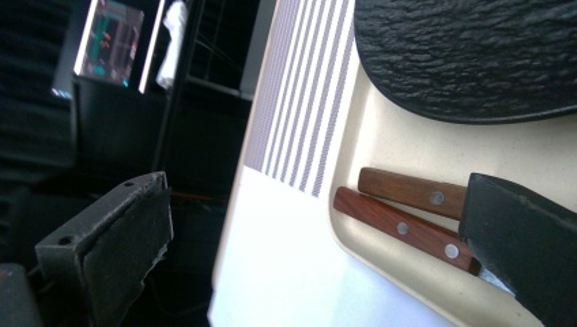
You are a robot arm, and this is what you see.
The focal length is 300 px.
| camera range to the beige tray at pixel (408, 143) (centimeters) | 16.7 |
| the black textured plate at pixel (470, 55) depth from viewpoint (centimeters) | 12.6 |
| the striped placemat at pixel (306, 96) z-depth (centimeters) | 29.5 |
| estimated depth of the spot at (136, 262) (centimeters) | 7.4 |
| the spot at (427, 200) depth (centimeters) | 13.5 |
| extra camera distance the spot at (419, 170) compared to the spot at (490, 293) (centimeters) | 4.0 |
